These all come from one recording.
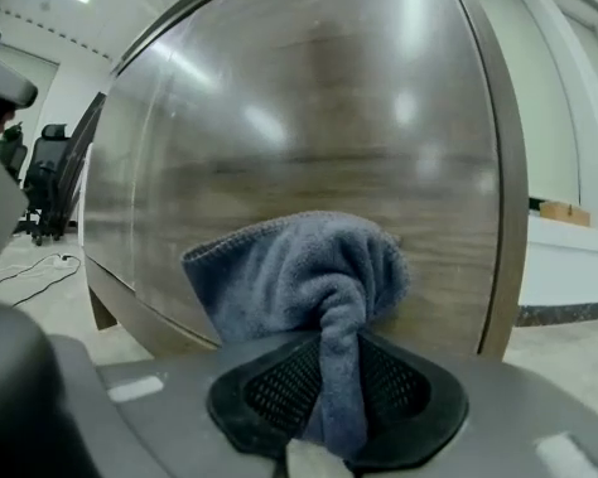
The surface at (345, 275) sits 10.1 cm from the camera.
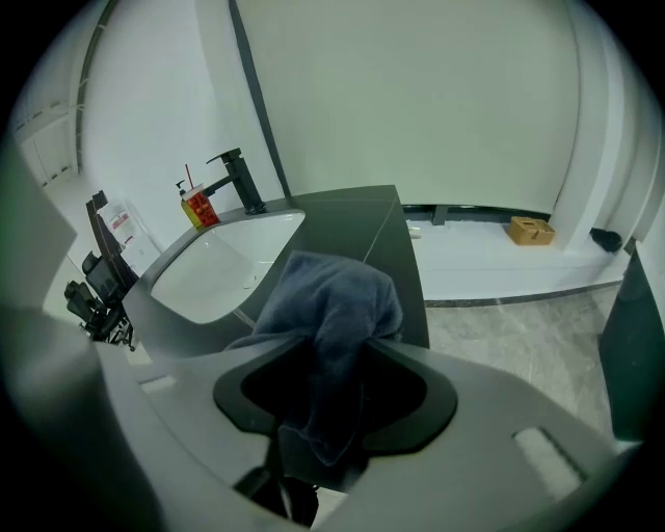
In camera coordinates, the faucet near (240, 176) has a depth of 34.0 cm.
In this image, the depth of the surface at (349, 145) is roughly 54.5 cm.
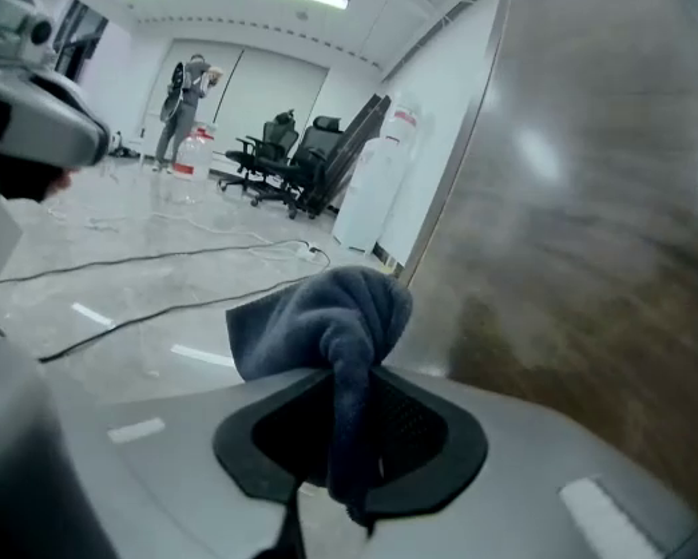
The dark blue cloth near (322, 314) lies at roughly 10.3 cm from the camera.
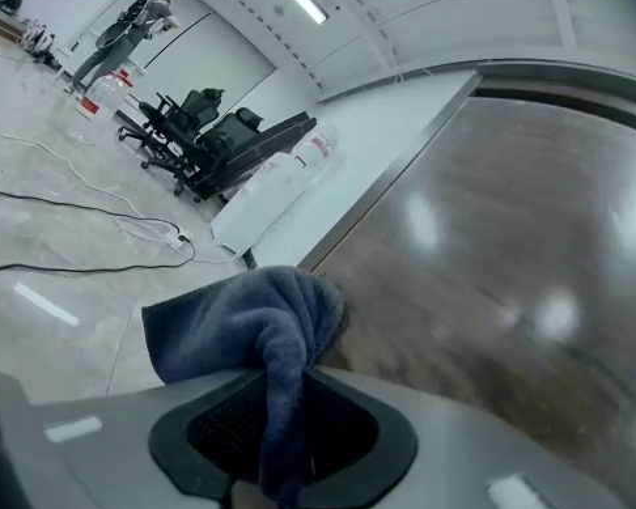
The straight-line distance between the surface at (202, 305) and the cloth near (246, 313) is 3.5 cm.
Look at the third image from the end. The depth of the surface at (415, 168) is 54.7 cm.
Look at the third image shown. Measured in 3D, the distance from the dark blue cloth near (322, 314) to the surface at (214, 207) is 148.7 cm.
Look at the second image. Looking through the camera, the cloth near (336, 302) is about 9.8 cm away.
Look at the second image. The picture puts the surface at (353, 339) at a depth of 8.7 cm.
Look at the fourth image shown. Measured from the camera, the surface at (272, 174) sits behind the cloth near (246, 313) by 118.8 cm.
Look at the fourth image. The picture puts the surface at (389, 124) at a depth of 137.2 cm.
